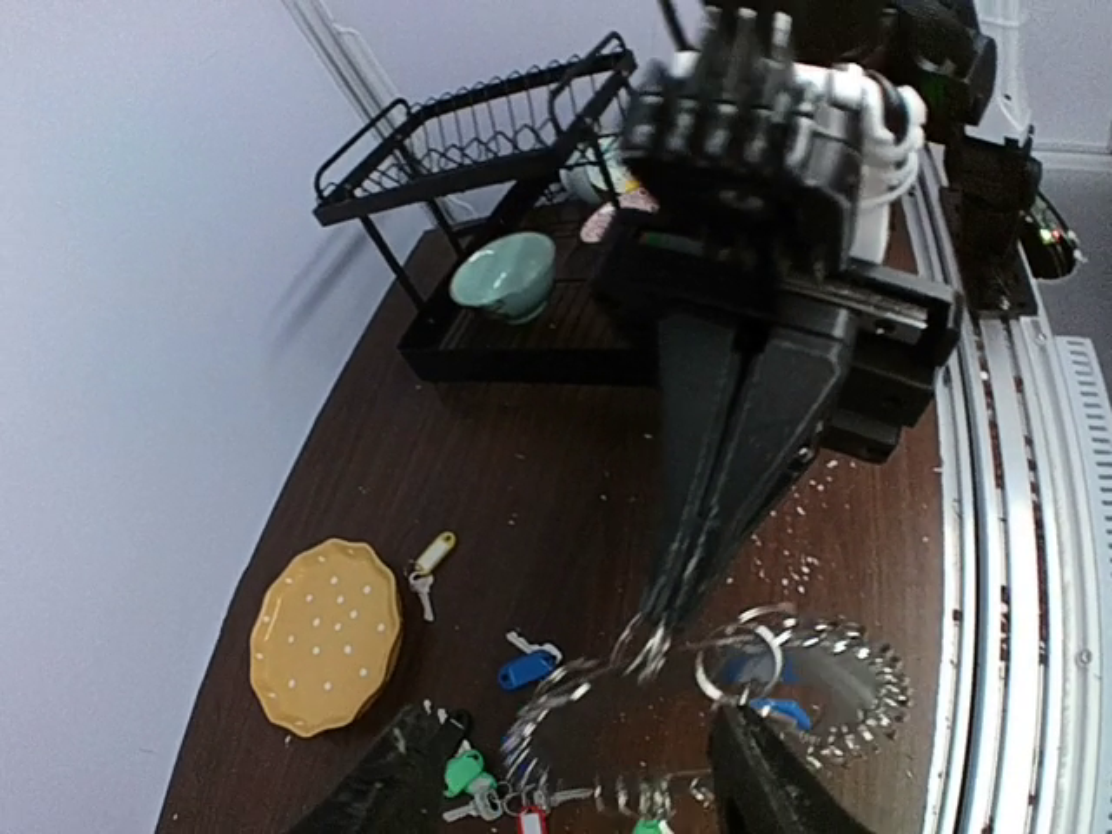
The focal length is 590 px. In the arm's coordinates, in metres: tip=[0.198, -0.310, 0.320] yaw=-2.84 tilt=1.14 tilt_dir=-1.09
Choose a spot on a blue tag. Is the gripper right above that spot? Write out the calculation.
Blue tag: pixel (527, 669)
Where the gripper would land: (754, 791)
Gap right in the image ≈ -0.160 m
Gap up in the image ≈ 0.102 m
Image right, in the arm's axes = (cos(yaw), sin(yaw)) = (cos(-2.84), sin(-2.84)) = (-0.955, -0.297)
Image up, in the arm's axes = (-sin(yaw), cos(yaw)) = (0.297, -0.955)
Move = gap right × image right + gap up × image up = -0.160 × (-0.955, -0.297) + 0.102 × (0.297, -0.955) = (0.183, -0.050) m
Goal = tip + move = (0.198, -0.310) + (0.183, -0.050) = (0.381, -0.360) m
Distance to move = √(0.183² + (-0.050)²) = 0.190 m
Lined up (within 0.02 m)? 0.190 ≥ 0.02, so no
